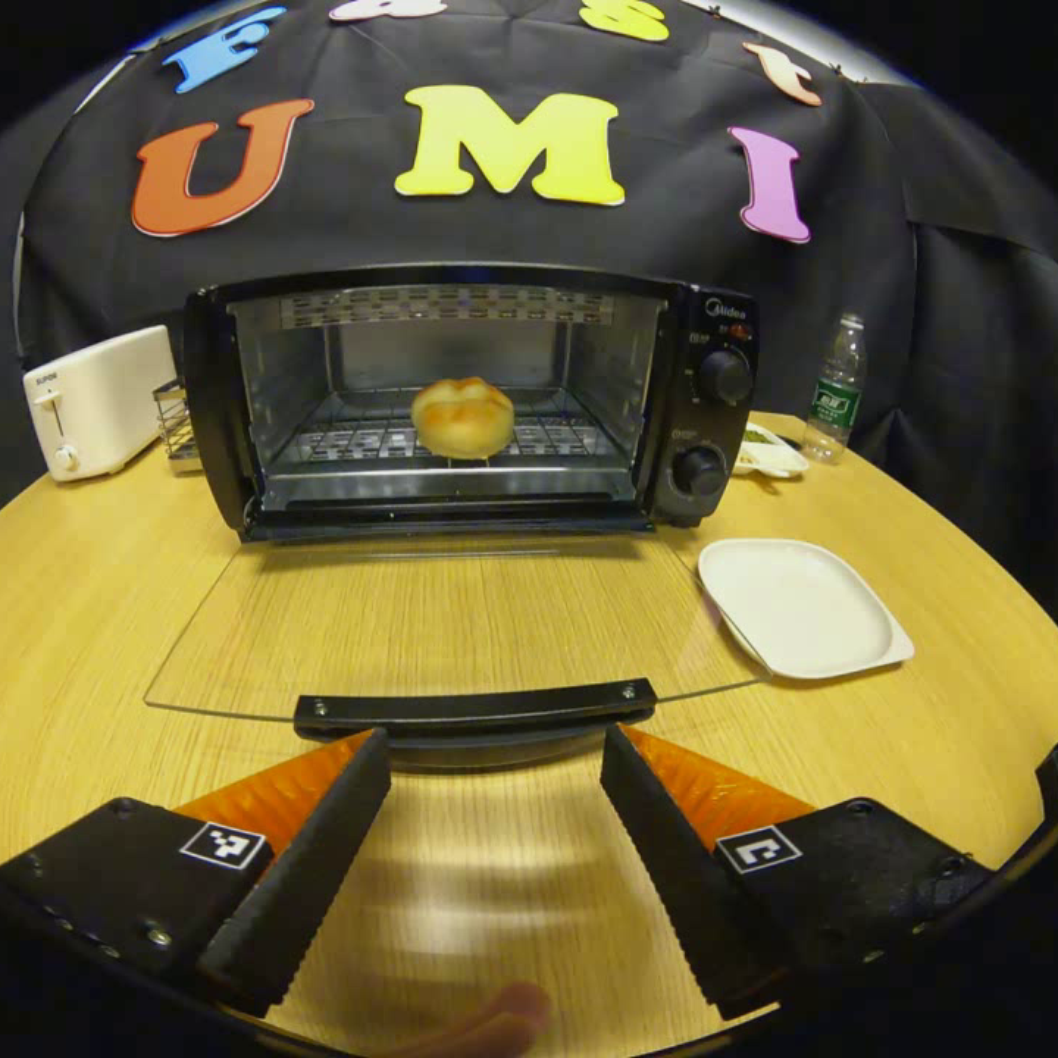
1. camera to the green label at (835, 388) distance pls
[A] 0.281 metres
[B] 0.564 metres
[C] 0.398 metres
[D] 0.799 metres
[C]
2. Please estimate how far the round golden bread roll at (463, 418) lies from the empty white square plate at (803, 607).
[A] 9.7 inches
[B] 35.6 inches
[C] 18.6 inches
[A]
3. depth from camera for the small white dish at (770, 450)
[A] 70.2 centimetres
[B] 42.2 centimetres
[B]
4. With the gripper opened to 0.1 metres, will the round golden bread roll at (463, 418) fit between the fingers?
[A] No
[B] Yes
[B]
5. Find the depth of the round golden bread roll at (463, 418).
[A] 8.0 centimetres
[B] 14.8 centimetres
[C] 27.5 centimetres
[C]
